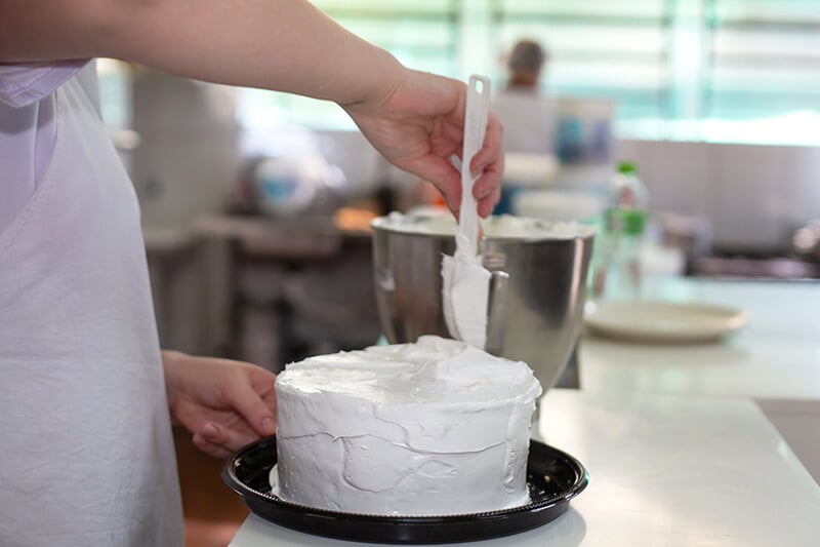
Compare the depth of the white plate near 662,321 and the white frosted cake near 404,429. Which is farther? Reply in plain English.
In terms of distance to the camera, between the white plate near 662,321 and the white frosted cake near 404,429 the larger belongs to the white plate.

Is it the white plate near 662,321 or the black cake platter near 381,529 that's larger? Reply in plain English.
By real-world size, the winner out of the white plate near 662,321 and the black cake platter near 381,529 is the black cake platter.

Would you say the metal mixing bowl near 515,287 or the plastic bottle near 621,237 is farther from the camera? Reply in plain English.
Of the metal mixing bowl near 515,287 and the plastic bottle near 621,237, the more distant from the viewpoint is the plastic bottle.

